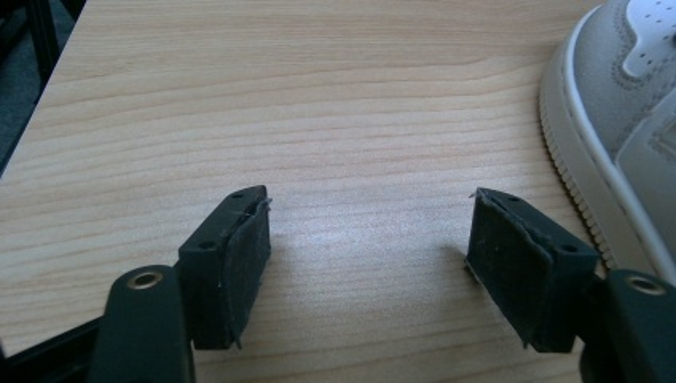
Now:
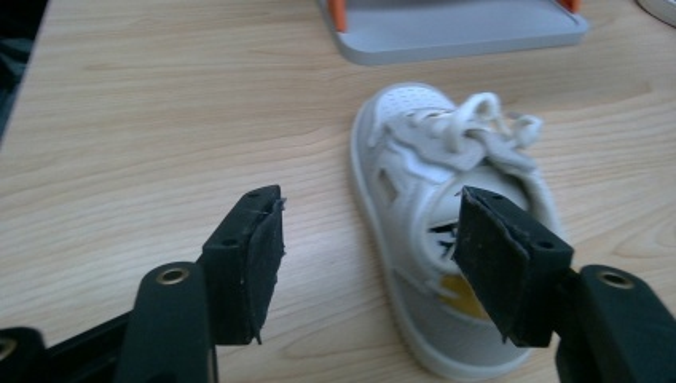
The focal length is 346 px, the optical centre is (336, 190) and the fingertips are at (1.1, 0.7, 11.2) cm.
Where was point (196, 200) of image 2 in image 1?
[309, 140]
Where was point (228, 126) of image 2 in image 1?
[354, 43]
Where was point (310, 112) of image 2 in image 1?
[471, 35]
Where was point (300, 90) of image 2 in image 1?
[455, 4]
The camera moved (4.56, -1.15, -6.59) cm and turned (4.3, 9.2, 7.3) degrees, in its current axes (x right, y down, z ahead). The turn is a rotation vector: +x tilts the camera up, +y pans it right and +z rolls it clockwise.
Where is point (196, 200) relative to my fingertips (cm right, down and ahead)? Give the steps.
Same point in image 1: (309, 140)
Lens distortion: small
With the camera's turn undone = (309, 140) rotated by (-4.3, -9.2, -7.3) degrees = (248, 173)
Disparity in x = 248 - 196 = 52 px
Pixels from centre = 248 - 336 = -88 px
Depth = (focal length * move right - pixels from centre * move ahead) / disparity = (346 * 4.56 - (-88) * (-6.59)) / 52 = (1577.76 - 579.92) / 52 = 997.84 / 52 = 19.2 cm
Right of the camera = (x - centre x) * depth / focal length = (196 - 336) * 19.2 / 346 = -7.8 cm
Down from the camera = (y - centre y) * depth / focal length = (200 - 190) * 19.2 / 346 = 0.6 cm
From the fingertips = (right, down, depth) - fingertips = (-7.8, 0.6, 19.2) - (1.1, 0.7, 11.2) = (-8.9, -0.1, 8.0) cm
Between the fingers? no
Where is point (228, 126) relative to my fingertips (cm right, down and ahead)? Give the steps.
Same point in image 1: (354, 43)
Lens distortion: small
With the camera's turn undone = (354, 43) rotated by (-4.3, -9.2, -7.3) degrees = (282, 74)
Disparity in x = 282 - 228 = 54 px
Pixels from centre = 282 - 336 = -54 px
Depth = (focal length * move right - pixels from centre * move ahead) / disparity = (346 * 4.56 - (-54) * (-6.59)) / 54 = (1577.76 - 355.86) / 54 = 1221.9 / 54 = 22.6 cm
Right of the camera = (x - centre x) * depth / focal length = (228 - 336) * 22.6 / 346 = -7.1 cm
Down from the camera = (y - centre y) * depth / focal length = (126 - 190) * 22.6 / 346 = -4.2 cm
From the fingertips = (right, down, depth) - fingertips = (-7.1, -4.2, 22.6) - (1.1, 0.7, 11.2) = (-8.2, -4.9, 11.4) cm
Between the fingers? no
